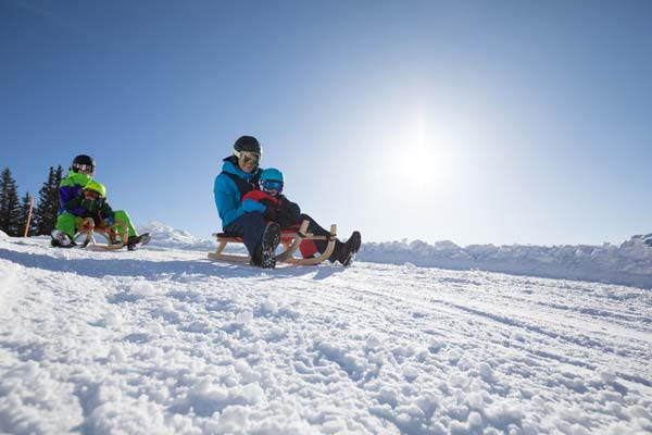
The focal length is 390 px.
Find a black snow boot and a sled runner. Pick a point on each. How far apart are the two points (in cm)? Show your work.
Black snow boot: pixel (270, 245), depth ≈ 283.1 cm
Sled runner: pixel (285, 240), depth ≈ 348.0 cm
Difference across the image ≈ 4.3 cm
Depth difference = 348.0 − 283.1 = 64.9 cm
Straight-line distance = √(difference across the image² + depth difference²) = √(4.3² + 64.9²) = 65.0 cm
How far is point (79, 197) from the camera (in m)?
4.30
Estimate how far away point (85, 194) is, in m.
4.40
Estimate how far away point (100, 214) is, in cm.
446.4
